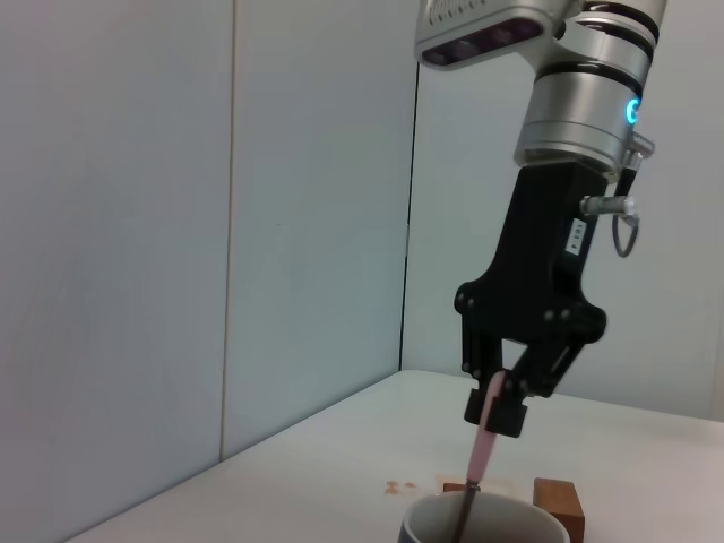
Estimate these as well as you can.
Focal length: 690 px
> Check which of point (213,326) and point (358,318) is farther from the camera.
point (358,318)
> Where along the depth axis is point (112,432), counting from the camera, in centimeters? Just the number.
50.2
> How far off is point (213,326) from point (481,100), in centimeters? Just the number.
49.6
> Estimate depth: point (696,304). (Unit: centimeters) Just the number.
82.0
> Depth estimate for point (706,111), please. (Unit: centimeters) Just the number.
79.6
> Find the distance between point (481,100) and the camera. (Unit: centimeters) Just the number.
89.4
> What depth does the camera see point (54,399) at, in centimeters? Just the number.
45.5
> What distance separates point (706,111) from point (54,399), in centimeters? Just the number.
73.9
